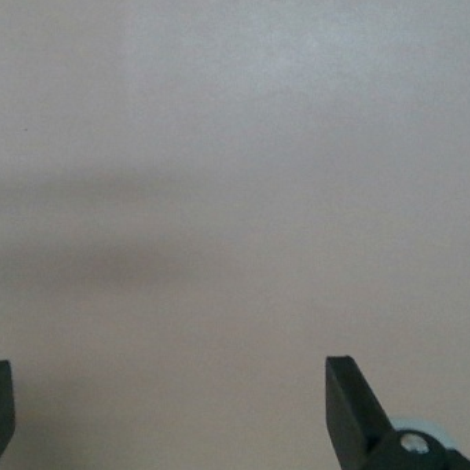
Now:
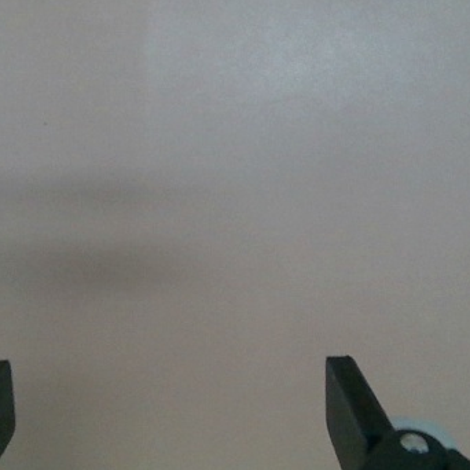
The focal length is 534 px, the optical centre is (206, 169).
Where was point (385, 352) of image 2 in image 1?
[382, 350]
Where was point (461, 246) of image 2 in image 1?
[456, 239]
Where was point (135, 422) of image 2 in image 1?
[130, 429]
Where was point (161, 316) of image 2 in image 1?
[152, 321]
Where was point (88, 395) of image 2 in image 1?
[81, 403]
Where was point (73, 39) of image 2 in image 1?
[50, 42]
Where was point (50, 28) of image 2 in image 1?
[26, 31]
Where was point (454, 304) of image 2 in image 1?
[451, 298]
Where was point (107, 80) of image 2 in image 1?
[87, 82]
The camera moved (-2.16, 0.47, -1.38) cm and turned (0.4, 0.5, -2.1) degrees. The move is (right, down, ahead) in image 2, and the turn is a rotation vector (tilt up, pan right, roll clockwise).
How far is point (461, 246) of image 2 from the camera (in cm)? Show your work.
Same point in image 1: (456, 239)
Lens distortion: small
Corrected for the turn = (456, 239) rotated by (-0.4, -0.5, 2.1) degrees = (448, 252)
Parallax in x = 448 - 461 = -13 px
Pixels from centre = 448 - 206 = 242 px
Depth = (focal length * move right - pixels from centre * move ahead) / parallax = (534 * (-2.16) - 242 * (-1.38)) / (-13) = (-1153.44 - (-333.96)) / (-13) = -819.48 / (-13) = 63.0 cm
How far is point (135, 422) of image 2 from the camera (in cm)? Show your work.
Same point in image 1: (130, 429)
Lens distortion: small
Corrected for the turn = (130, 429) rotated by (-0.4, -0.5, 2.1) degrees = (115, 431)
Parallax in x = 115 - 135 = -20 px
Pixels from centre = 115 - 206 = -91 px
Depth = (focal length * move right - pixels from centre * move ahead) / parallax = (534 * (-2.16) - (-91) * (-1.38)) / (-20) = (-1153.44 - 125.58) / (-20) = -1279.02 / (-20) = 64.0 cm
